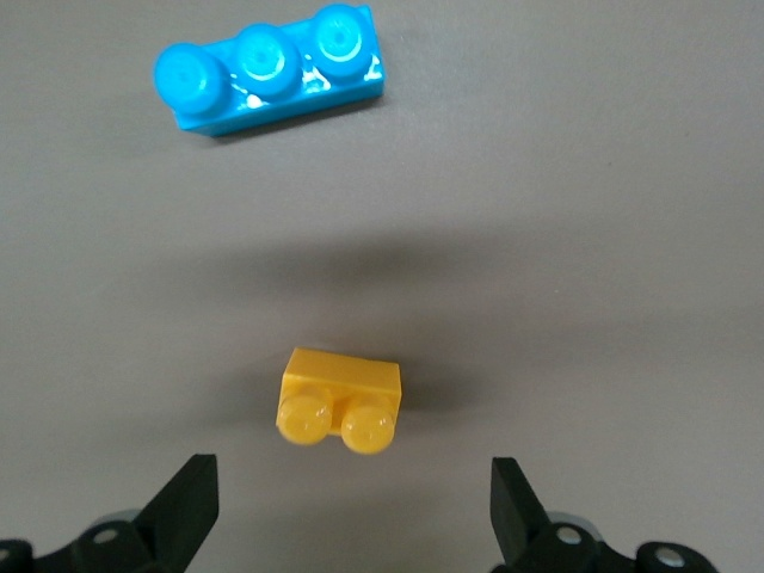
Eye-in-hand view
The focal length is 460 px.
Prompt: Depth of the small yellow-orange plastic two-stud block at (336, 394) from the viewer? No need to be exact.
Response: The depth is 24cm.

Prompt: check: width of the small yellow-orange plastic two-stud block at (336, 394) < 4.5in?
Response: yes

